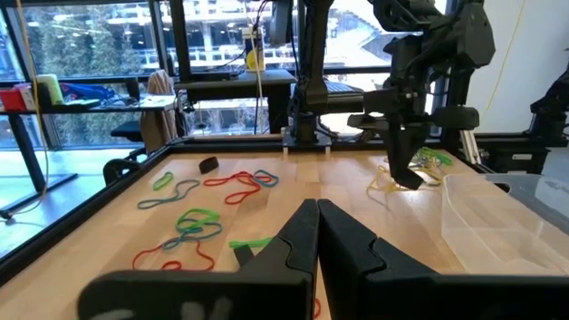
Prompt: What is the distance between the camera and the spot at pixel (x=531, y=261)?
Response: 34.3 cm

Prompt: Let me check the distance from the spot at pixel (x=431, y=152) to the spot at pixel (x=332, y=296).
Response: 70.0 cm

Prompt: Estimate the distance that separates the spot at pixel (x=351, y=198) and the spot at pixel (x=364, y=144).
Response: 28.1 cm

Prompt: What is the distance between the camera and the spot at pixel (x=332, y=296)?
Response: 8.7 cm

